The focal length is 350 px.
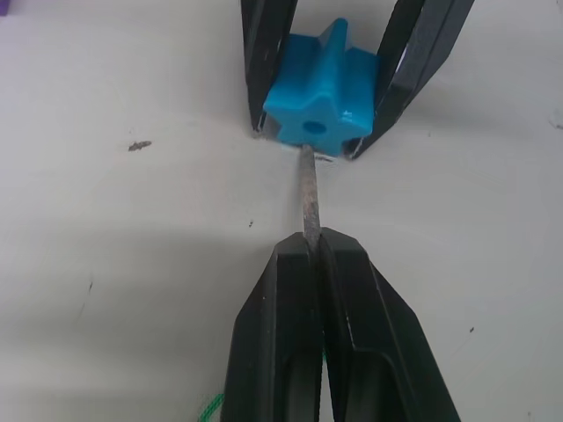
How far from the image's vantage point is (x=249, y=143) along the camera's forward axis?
0.12 m

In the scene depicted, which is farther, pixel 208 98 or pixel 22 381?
pixel 208 98

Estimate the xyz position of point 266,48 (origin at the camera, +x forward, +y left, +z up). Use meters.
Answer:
(0.093, 0.004, 0.043)

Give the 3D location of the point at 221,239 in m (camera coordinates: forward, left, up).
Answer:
(0.105, 0.018, -0.009)

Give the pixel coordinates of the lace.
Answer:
(309, 193)

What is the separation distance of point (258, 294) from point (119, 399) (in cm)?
5.3

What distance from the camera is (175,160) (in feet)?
0.37

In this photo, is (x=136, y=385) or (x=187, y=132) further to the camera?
(x=187, y=132)

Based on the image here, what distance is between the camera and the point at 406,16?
0.09 metres

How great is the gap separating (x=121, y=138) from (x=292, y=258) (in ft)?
0.25

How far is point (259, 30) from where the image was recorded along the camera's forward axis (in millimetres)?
91

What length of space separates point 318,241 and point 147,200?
0.06 metres

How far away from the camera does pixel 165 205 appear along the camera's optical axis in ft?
0.35

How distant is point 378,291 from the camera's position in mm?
66

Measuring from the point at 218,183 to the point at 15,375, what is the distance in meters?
0.07

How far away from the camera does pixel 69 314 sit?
0.10m

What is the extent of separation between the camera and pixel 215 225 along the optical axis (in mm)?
107
